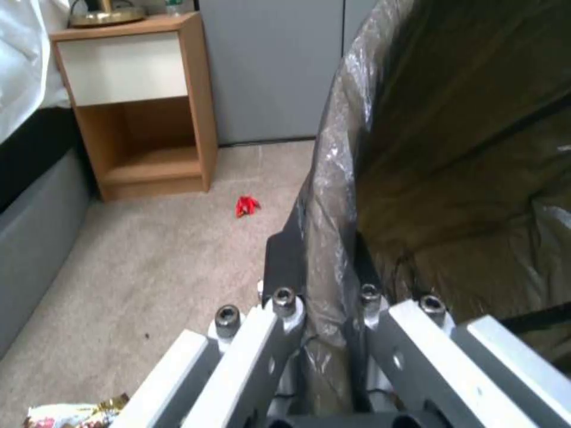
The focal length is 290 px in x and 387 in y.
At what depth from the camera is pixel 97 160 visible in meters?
1.074

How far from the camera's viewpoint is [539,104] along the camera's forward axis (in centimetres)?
18.8

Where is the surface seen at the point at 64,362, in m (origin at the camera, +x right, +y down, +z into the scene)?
(-0.486, 0.251, 0.646)

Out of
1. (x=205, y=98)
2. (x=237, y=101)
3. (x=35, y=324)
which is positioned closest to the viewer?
(x=35, y=324)

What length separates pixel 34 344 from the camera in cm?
68.4

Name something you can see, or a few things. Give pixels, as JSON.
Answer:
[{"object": "crinkled dark brown liner", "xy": [452, 179]}]

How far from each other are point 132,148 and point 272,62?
669mm

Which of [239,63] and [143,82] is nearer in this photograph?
[143,82]

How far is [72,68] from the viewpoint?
0.920m

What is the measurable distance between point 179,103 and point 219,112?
17.8 centimetres

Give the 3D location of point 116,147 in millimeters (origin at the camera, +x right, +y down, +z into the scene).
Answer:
(-690, -199, 1212)

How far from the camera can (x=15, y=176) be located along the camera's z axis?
753 millimetres

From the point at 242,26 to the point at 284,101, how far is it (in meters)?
0.292

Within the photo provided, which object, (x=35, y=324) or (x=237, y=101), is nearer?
(x=35, y=324)

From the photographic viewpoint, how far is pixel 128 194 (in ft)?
3.717

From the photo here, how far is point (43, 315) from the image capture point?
0.742 m

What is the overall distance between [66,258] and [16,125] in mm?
325

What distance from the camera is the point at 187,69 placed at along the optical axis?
3.121ft
